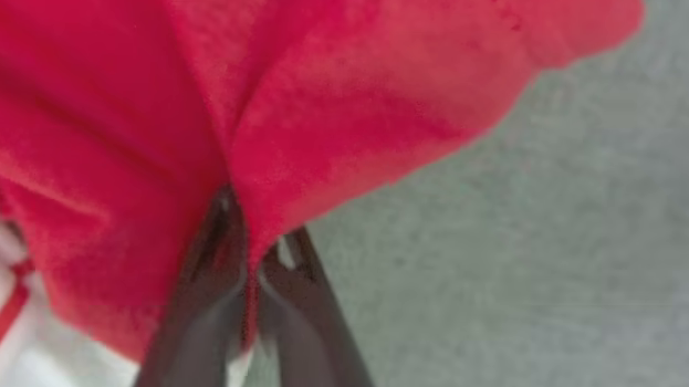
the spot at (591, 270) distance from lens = 13cm
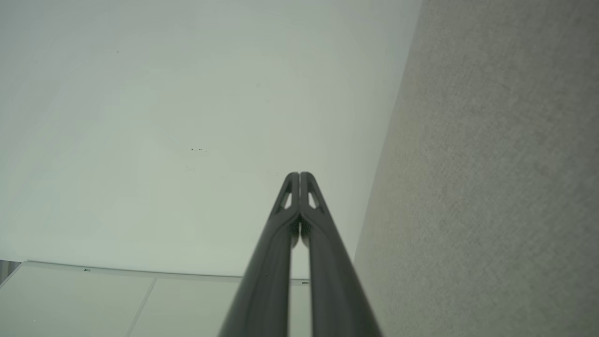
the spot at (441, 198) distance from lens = 21cm
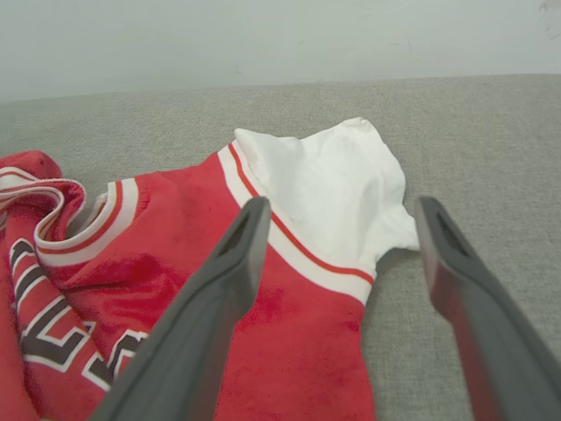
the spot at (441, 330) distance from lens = 16cm
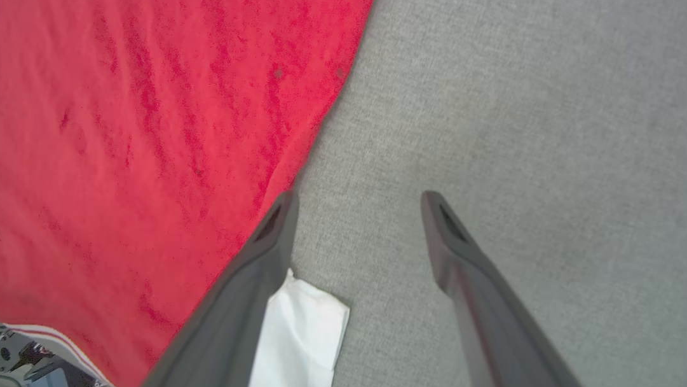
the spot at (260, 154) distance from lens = 20cm
